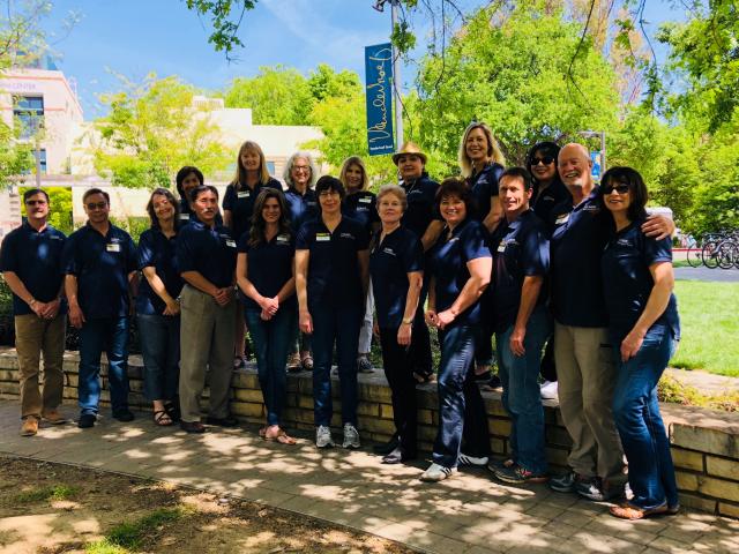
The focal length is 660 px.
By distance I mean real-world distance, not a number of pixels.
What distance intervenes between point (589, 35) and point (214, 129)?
3032 centimetres

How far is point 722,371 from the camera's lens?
5734mm

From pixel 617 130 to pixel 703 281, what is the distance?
1170cm

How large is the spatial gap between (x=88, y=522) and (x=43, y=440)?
6.92 ft

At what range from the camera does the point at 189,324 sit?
5.70 metres

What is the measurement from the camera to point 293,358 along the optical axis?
6.01 m

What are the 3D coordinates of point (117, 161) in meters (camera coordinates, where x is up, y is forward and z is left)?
(5.57, 31.47, 12.10)

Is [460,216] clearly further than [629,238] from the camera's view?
Yes

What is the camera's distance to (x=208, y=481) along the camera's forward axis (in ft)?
14.9

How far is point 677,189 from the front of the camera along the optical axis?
29.6 meters

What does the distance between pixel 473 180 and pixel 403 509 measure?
98.7 inches

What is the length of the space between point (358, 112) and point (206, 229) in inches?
897

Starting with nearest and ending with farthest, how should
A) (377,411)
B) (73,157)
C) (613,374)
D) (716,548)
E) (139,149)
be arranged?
(716,548), (613,374), (377,411), (139,149), (73,157)

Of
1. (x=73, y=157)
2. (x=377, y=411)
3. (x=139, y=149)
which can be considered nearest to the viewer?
(x=377, y=411)

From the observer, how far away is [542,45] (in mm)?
23219

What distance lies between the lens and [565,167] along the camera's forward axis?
419 cm

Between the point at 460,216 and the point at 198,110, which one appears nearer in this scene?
the point at 460,216

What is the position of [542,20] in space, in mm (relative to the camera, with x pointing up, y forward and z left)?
(9092, 23219, -6109)

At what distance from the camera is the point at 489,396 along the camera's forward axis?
478 cm

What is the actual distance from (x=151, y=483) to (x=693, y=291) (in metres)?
10.7

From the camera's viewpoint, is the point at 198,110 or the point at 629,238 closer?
the point at 629,238

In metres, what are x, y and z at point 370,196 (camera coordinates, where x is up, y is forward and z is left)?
(0.71, 5.77, -0.01)

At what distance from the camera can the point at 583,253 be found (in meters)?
3.98
